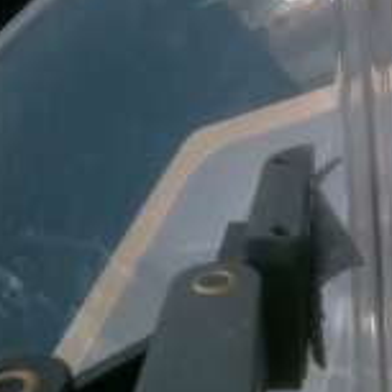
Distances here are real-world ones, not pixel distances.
The distance of pixel (162, 149) from pixel (272, 283) is about 14.9 cm.
Of pixel (259, 152) and pixel (382, 254), the one nearer the lens is pixel (382, 254).
Comparing pixel (219, 70) with pixel (380, 134), the nearer to the camera is pixel (380, 134).
The camera is separated from pixel (272, 283) by 7.7 cm.
Going straight from pixel (259, 152) to pixel (380, 134) covers 9.8 cm.
